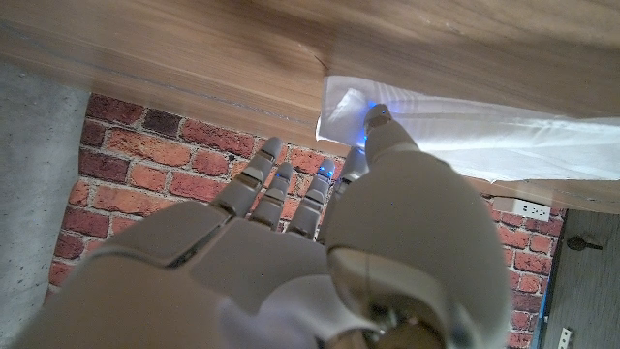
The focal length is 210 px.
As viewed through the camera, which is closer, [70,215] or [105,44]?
[105,44]

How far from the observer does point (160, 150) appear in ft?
1.894

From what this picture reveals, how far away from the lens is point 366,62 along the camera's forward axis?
172 mm

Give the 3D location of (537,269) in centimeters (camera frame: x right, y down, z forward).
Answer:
(83.1, 29.9, 80.0)

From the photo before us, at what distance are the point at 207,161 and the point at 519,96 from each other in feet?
2.062

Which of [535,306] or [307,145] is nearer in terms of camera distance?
[307,145]

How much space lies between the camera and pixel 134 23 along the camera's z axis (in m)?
0.193

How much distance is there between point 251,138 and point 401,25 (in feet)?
1.777

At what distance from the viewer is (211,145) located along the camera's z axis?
601 mm

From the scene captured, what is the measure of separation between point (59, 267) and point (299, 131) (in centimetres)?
69.9

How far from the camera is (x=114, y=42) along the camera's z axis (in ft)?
0.774

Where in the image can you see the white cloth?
(465, 136)

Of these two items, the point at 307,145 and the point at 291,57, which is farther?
the point at 307,145

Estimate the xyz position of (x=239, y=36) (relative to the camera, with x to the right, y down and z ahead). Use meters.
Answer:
(-0.060, -0.109, 0.175)

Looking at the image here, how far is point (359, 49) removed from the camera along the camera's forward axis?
0.520 feet

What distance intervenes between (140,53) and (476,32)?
1.073ft

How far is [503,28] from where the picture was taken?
116 millimetres

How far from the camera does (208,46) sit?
20.0 centimetres
